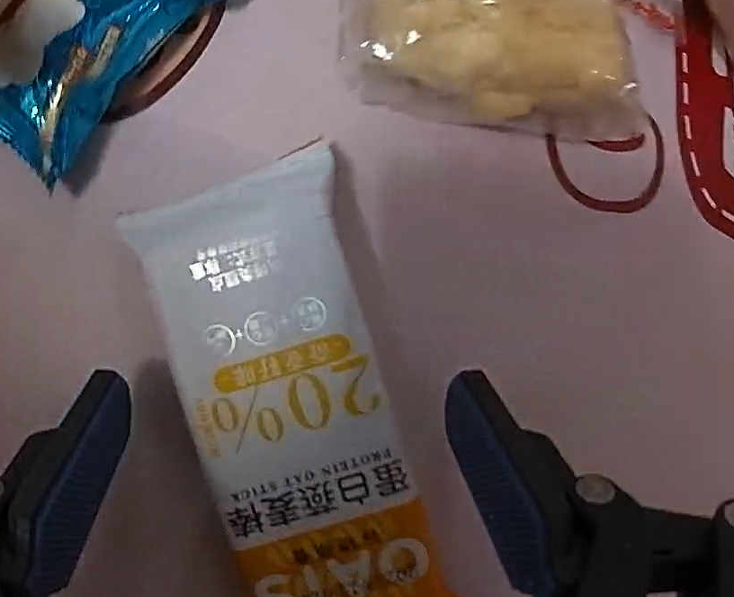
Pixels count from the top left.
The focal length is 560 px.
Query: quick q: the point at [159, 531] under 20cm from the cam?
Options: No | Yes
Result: Yes
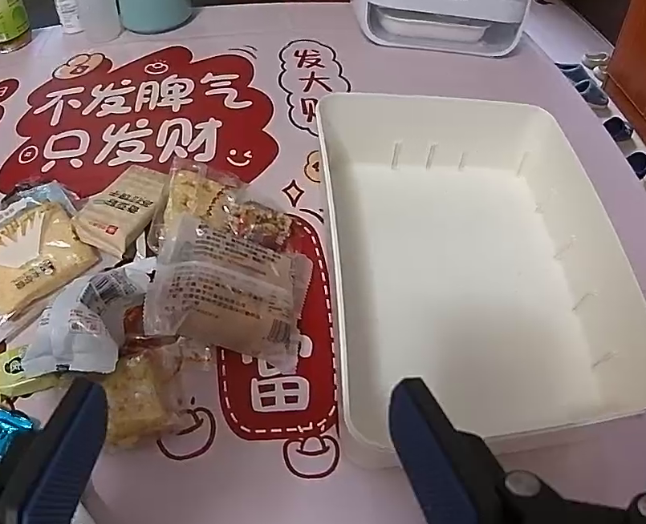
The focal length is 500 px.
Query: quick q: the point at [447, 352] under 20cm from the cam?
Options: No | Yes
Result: No
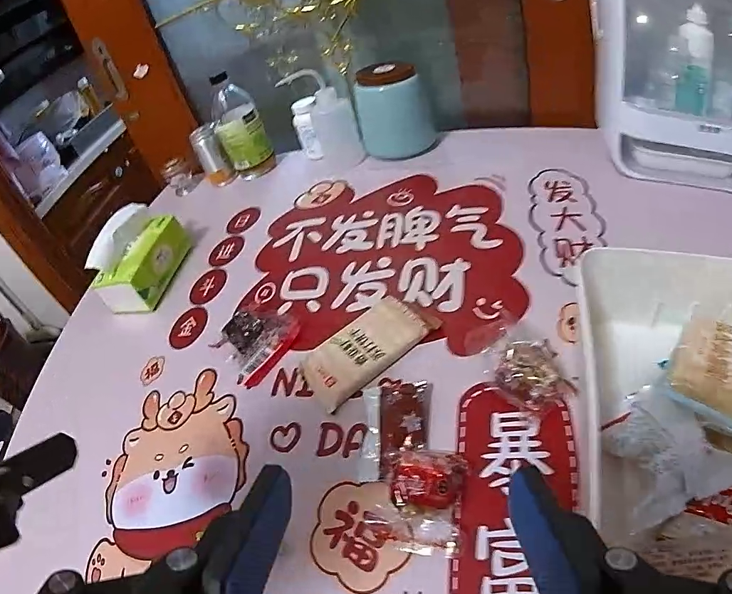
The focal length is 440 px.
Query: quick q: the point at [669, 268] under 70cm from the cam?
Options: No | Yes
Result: Yes
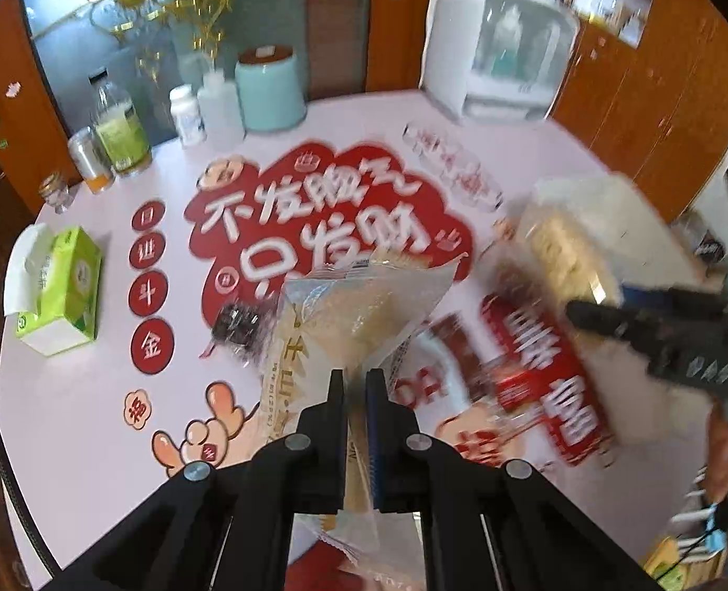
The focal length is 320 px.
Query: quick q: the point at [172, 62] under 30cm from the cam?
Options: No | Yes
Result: No
